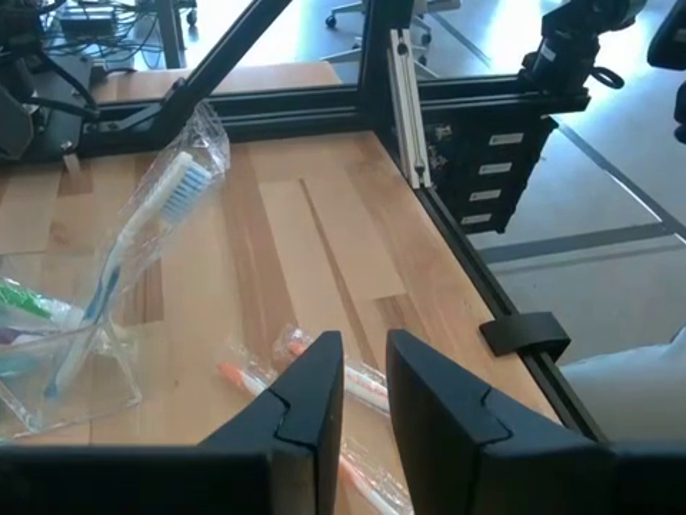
### Check if the spot at pixel column 616, row 198 is closer to camera than the spot at pixel column 217, row 328. Answer yes or no.
no

### Depth to the spot at pixel column 519, row 183, please. [centimetres] Leave out the unit.
62.1

### Tell me how far into the scene the spot at pixel column 46, row 93 sits, measured from the camera. [centimetres] Leave out the unit.
44.5

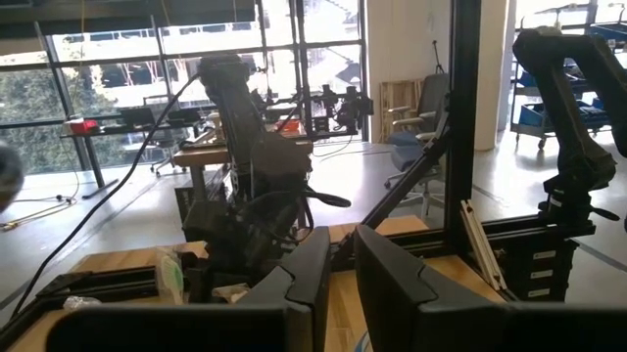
### Check if the spot at pixel column 109, row 173 is closer to camera than the spot at pixel column 61, row 234. Answer yes or no.
no

### Depth to the spot at pixel column 368, row 277, please. [centimetres] Leave out the unit.
8.7

### Tell me how far into the scene the spot at pixel column 410, row 124 sits, measured from the camera. [centimetres] Leave out the unit.
272.3

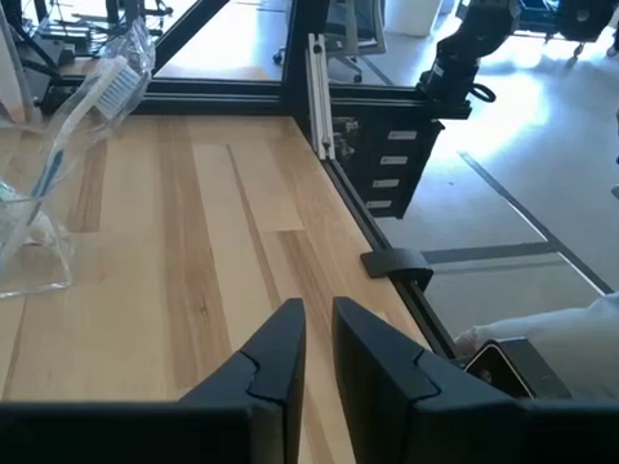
### Check if the spot at pixel column 552, row 65 is closer to camera than the spot at pixel column 205, row 355. Answer yes or no.
no

### Depth to the spot at pixel column 223, row 320, please. [centimetres] Leave out the unit.
29.1

### Tell me how far into the scene the spot at pixel column 214, row 98 sits, measured from the camera. [centimetres] Leave out the unit.
52.6

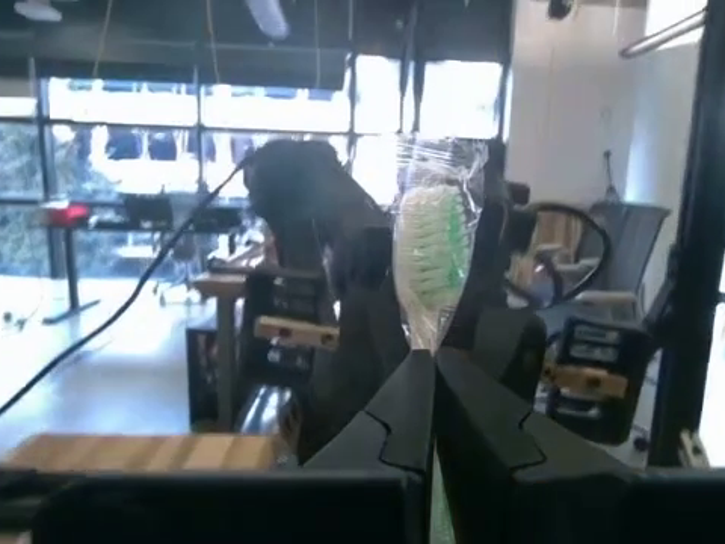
### Depth to the spot at pixel column 55, row 162, please. [centimetres] Leave out the unit.
421.8

### Tell me how far into the scene the spot at pixel column 115, row 88 sits, measured from the camera. [centimetres] Leave out the unit.
412.7

